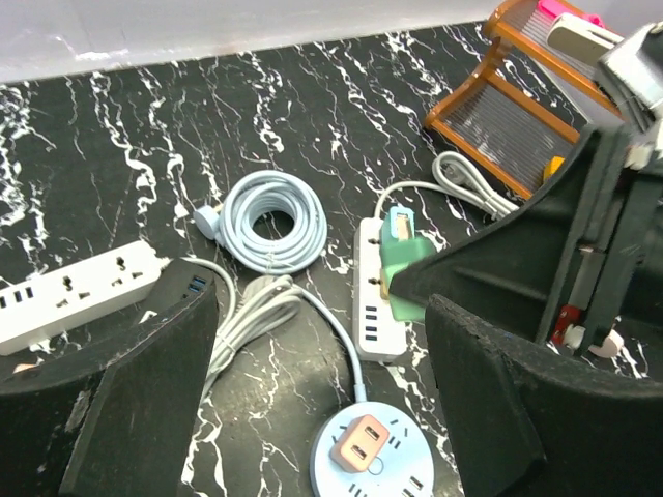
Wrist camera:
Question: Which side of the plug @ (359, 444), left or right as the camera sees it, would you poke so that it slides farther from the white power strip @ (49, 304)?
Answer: left

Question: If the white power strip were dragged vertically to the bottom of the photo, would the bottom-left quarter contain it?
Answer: yes

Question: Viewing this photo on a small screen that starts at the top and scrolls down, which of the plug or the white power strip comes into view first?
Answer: the white power strip

